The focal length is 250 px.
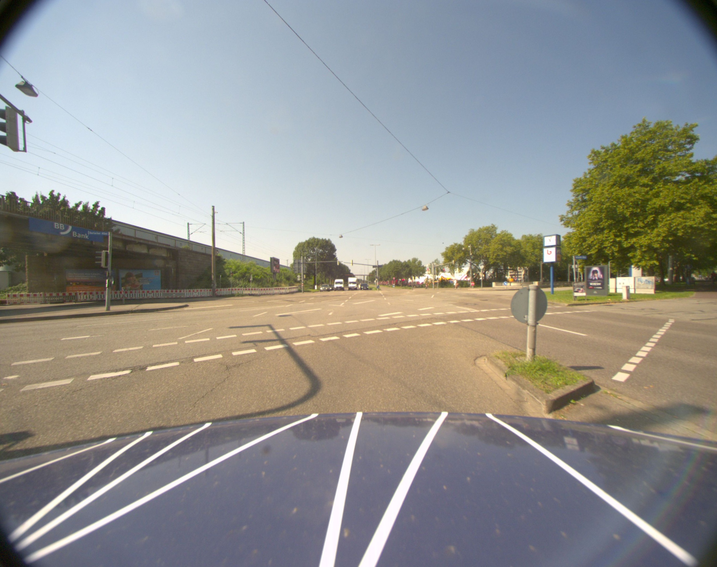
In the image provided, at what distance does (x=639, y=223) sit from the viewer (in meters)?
24.0

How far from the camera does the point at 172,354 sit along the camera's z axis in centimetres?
608

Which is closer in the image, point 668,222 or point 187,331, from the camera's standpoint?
point 187,331

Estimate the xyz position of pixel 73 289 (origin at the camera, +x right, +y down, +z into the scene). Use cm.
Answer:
(-2949, 35, 2589)

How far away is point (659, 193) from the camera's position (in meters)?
24.7

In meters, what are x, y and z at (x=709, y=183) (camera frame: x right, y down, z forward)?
(31.84, -9.29, 22.95)

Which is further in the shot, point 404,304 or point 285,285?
point 285,285

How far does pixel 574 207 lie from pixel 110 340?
41.6 m

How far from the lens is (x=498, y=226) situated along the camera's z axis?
227 ft

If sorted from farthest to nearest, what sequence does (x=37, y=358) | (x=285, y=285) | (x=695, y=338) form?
(x=285, y=285), (x=695, y=338), (x=37, y=358)

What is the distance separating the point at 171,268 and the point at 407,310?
102 ft

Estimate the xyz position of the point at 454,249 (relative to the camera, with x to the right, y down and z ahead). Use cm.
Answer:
(2594, -1019, 6938)

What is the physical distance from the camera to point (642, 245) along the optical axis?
23931mm

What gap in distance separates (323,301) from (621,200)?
30545mm

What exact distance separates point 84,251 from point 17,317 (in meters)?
17.7

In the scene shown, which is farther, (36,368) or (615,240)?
(615,240)

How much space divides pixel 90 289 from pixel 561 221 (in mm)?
55728

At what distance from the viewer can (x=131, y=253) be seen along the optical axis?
96.2 feet

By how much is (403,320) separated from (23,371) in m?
10.1

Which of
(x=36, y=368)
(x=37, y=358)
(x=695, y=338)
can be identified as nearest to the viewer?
(x=36, y=368)

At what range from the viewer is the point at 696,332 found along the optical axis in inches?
313

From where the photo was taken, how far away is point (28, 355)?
6206 mm

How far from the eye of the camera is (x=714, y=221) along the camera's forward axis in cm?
2163
